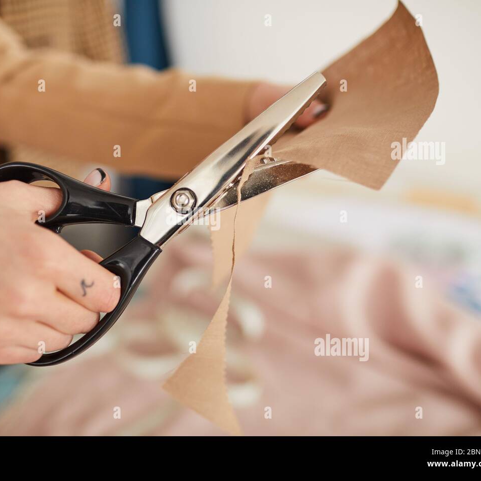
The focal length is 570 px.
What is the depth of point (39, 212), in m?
0.297
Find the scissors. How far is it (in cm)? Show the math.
Pixel: (168, 203)
Endpoints: (29, 363), (325, 82)
Apparent size = √((325 − 29)² + (363 − 82)²) = 408 px
Real size ≈ 22.3 cm
Distance from the camera = focal length × real size / apparent size = 570 × 22.3 / 408 = 31.2 cm
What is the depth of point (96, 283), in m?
0.287
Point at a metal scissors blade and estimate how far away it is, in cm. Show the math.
Pixel: (225, 165)
Endpoints: (145, 238), (324, 77)
Apparent size = √((324 − 145)² + (238 − 77)²) = 241 px
Real size ≈ 13.3 cm
Distance from the camera = focal length × real size / apparent size = 570 × 13.3 / 241 = 31.5 cm
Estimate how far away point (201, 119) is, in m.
0.432
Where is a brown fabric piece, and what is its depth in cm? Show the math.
Pixel: (211, 353)
Endpoints: (203, 414), (250, 161)
Apparent size = √((250 − 203)² + (414 − 161)²) = 257 px
Real size ≈ 13.7 cm
Distance from the camera = focal length × real size / apparent size = 570 × 13.7 / 257 = 30.4 cm
